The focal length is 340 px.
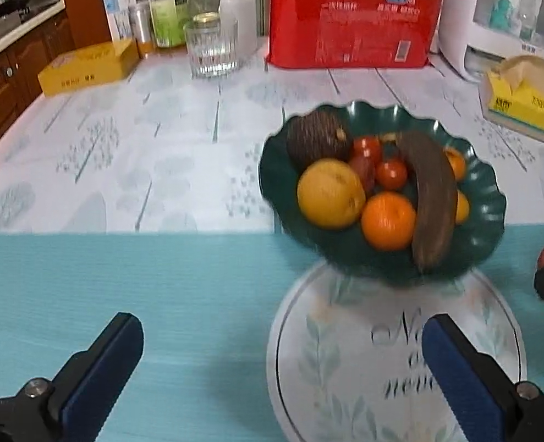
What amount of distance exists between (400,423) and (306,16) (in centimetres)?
48.3

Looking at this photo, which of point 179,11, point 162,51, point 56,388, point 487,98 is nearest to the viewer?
point 56,388

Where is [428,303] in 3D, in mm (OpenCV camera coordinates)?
(121, 64, 237)

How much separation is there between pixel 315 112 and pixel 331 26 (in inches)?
9.36

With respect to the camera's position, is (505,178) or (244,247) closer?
(244,247)

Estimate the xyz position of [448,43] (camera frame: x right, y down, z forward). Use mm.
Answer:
(326, -331, 501)

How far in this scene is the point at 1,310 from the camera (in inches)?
9.02

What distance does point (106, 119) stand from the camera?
0.422 m

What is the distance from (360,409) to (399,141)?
232mm

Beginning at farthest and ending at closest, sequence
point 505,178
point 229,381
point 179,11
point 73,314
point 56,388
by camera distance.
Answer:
1. point 179,11
2. point 505,178
3. point 73,314
4. point 229,381
5. point 56,388

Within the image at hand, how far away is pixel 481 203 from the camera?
283 mm

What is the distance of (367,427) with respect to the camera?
0.589 ft

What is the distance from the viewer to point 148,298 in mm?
245

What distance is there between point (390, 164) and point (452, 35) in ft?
1.300

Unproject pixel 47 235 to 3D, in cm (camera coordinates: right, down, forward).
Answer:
(-22.7, 1.4, 28.7)

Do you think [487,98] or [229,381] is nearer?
[229,381]

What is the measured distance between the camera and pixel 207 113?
41.4 cm

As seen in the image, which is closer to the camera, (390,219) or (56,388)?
(56,388)

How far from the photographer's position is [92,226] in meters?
0.293

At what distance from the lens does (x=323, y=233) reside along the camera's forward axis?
26.8 cm

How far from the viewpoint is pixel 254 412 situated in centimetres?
19.0

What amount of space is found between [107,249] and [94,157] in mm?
150

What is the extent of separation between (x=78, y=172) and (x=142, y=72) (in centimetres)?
26.6
